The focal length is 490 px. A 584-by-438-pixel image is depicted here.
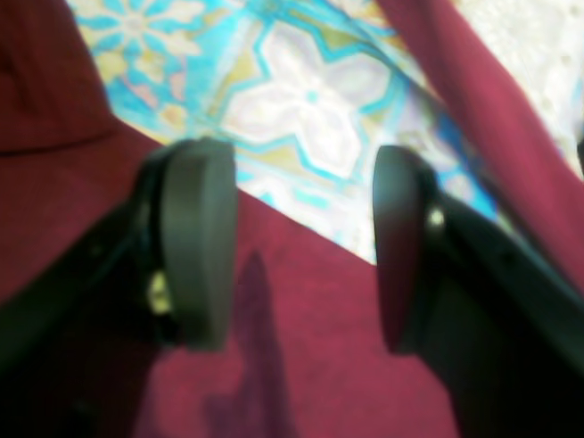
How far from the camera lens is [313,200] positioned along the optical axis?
23.4 centimetres

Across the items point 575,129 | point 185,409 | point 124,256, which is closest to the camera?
point 124,256

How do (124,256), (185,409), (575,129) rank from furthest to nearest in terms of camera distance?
1. (575,129)
2. (185,409)
3. (124,256)

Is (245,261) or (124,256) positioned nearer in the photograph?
(124,256)

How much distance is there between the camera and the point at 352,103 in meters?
0.24

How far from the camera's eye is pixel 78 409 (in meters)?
0.07

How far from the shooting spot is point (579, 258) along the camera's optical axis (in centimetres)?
25.3

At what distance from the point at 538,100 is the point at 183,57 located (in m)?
0.19

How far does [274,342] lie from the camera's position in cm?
22.1

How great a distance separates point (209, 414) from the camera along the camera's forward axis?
0.21 m

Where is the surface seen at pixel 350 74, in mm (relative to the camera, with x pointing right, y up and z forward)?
(30, 73, 246)

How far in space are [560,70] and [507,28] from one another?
1.55 inches

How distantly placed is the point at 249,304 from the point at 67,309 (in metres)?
0.16

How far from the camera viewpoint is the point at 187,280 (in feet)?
0.29

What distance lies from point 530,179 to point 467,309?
19.9cm

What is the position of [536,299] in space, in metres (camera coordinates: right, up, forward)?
(0.034, -0.011, 0.068)

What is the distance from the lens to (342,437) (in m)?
0.22

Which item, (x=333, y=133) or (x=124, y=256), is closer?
(x=124, y=256)

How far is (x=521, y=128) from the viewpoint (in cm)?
25.5

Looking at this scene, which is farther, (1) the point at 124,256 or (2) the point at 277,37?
(2) the point at 277,37

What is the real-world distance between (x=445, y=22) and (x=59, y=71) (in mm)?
192

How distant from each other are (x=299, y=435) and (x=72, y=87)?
18.3cm

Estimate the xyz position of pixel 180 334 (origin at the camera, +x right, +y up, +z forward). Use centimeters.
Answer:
(-2.2, -2.2, 9.6)
